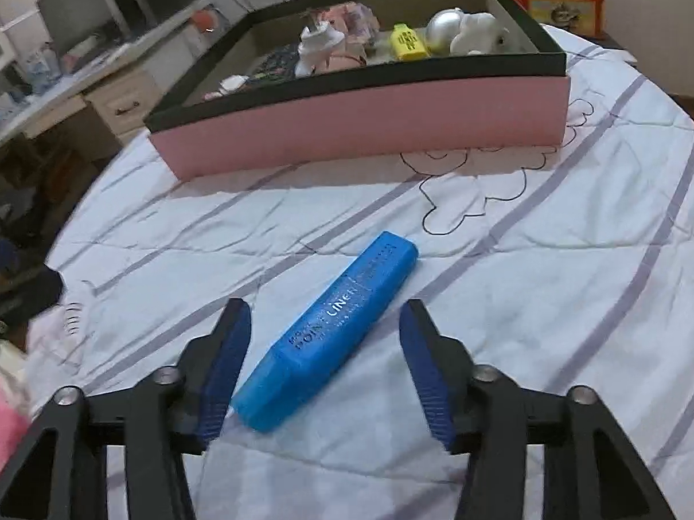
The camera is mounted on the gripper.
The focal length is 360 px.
Prompt: Measured side to side, is the blue highlighter located at (318,342) larger than 0.01 m?
Response: Yes.

Prompt: camera to the yellow highlighter located at (408,47) distance pls
Give it in m.
Response: Around 0.249 m.

Prompt: Distance from the box located at (503,99) to the blue highlighter located at (318,342)? Give it in m.
Response: Around 0.154 m.

Prompt: Looking at this photo, is the blue highlighter located at (318,342) or the box located at (503,99) farther from where the picture was taken?
Response: The box.

